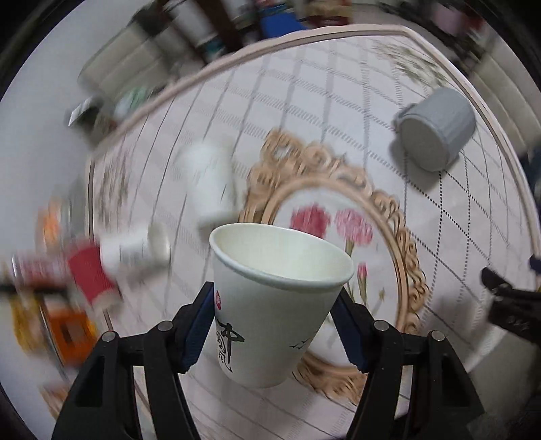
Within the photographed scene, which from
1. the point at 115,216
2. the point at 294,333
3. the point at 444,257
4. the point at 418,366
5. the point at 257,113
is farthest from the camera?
the point at 115,216

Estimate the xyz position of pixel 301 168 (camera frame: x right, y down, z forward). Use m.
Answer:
(0.036, -0.073, 0.247)

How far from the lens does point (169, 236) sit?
0.891 ft

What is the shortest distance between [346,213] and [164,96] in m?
0.410

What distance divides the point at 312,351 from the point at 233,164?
0.847 ft

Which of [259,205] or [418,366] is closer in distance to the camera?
[418,366]

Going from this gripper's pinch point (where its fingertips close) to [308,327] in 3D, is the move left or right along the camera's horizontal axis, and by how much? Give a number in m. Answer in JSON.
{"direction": "right", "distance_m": 0.017}

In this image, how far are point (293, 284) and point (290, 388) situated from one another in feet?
0.764

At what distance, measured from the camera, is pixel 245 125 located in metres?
0.272

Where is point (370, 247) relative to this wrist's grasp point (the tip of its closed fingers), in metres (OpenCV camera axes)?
(0.113, -0.012, 0.087)

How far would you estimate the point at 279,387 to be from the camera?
21.3 cm

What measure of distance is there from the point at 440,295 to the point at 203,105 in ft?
1.495

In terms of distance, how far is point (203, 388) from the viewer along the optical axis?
23.1 cm

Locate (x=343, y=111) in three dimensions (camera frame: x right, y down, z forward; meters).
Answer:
(0.101, -0.164, 0.246)

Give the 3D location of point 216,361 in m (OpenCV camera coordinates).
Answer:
(-0.076, 0.182, 0.234)

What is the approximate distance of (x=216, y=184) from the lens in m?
0.211

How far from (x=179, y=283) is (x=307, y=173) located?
0.731 feet

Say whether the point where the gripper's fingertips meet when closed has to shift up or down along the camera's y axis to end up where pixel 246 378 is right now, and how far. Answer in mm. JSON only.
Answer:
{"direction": "down", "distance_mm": 53}

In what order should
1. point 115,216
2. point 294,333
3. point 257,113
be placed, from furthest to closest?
point 115,216 → point 257,113 → point 294,333

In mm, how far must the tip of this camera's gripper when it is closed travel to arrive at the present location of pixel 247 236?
33

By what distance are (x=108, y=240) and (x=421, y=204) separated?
1.373ft

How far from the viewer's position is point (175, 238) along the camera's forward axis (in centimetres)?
26.9

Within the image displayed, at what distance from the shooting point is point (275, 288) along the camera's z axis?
0.074 meters

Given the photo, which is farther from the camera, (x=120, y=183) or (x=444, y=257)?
(x=120, y=183)

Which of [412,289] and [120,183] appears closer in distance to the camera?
[412,289]

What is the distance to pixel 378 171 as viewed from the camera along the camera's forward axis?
227mm

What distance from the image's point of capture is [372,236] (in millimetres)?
219
